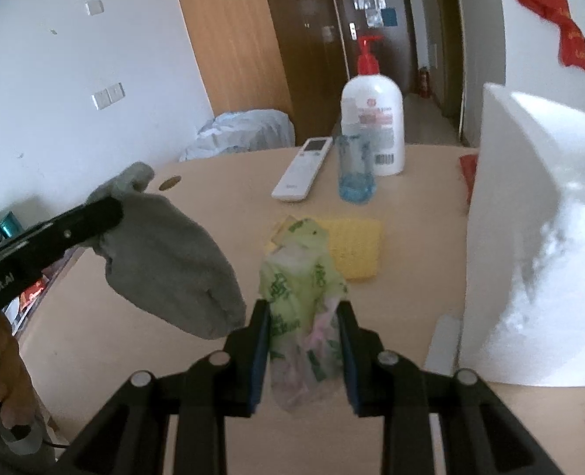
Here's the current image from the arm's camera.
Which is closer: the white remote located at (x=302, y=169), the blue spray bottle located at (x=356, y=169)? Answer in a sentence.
Measured from the camera, the closer of the white remote located at (x=302, y=169) and the blue spray bottle located at (x=356, y=169) is the blue spray bottle.

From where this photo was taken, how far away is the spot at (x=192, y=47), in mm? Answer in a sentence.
Looking through the camera, the spot at (x=192, y=47) is about 1340 mm away.

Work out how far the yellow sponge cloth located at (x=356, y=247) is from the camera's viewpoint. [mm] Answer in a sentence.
The depth of the yellow sponge cloth located at (x=356, y=247) is 253 mm.

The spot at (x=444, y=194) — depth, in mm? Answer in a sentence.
The spot at (x=444, y=194) has a depth from the camera of 305 mm.

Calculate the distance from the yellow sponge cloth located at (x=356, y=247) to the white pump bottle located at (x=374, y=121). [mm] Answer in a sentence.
The direct distance between the yellow sponge cloth located at (x=356, y=247) and the white pump bottle located at (x=374, y=121) works out to 169 mm.

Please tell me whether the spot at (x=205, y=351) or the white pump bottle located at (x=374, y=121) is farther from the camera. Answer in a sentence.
From the camera's viewpoint, the farther of the spot at (x=205, y=351) and the white pump bottle located at (x=374, y=121) is the white pump bottle located at (x=374, y=121).

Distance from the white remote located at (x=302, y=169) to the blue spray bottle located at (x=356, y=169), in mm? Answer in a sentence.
In the real scene, the blue spray bottle located at (x=356, y=169) and the white remote located at (x=302, y=169) are separated by 106 mm, point to point.

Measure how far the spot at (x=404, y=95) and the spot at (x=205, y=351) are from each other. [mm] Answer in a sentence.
The estimated distance from the spot at (x=205, y=351) to the spot at (x=404, y=95) is 3879 mm.

